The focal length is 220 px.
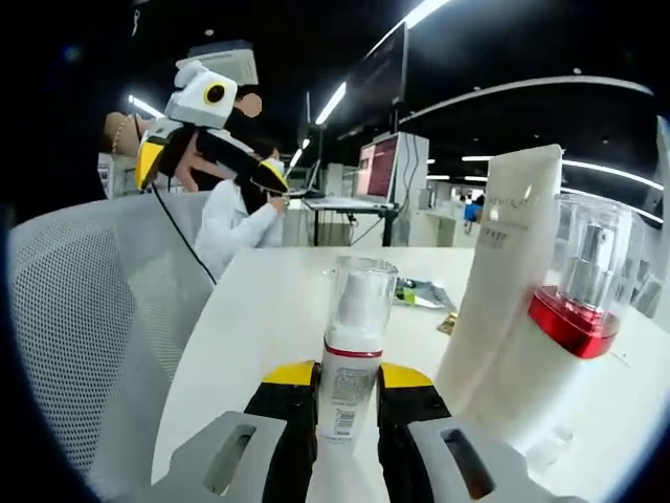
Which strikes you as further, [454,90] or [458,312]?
[454,90]

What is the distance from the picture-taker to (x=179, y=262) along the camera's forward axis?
26.1 cm

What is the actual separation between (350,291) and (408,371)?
4.8 cm

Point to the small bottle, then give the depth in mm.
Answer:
[352, 346], 94 mm

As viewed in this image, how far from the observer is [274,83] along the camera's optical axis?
246.2cm

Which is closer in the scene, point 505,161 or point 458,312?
point 505,161

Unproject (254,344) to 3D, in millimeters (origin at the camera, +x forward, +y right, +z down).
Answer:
(212, -100, 88)

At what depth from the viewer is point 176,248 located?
0.260 m

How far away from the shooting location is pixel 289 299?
0.320 m

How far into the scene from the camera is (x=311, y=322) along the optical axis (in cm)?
26.8

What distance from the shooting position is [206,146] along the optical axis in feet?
0.651

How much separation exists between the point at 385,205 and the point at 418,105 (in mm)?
3882

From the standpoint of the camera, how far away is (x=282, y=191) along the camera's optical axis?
9.33 inches

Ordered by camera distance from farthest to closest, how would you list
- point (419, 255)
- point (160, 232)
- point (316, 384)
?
1. point (419, 255)
2. point (160, 232)
3. point (316, 384)

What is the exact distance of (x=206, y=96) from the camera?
0.490ft

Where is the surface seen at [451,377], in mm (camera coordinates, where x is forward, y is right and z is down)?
(110, 63, 70)

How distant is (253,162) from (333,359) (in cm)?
22.5

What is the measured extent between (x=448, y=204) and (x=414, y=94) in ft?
6.674
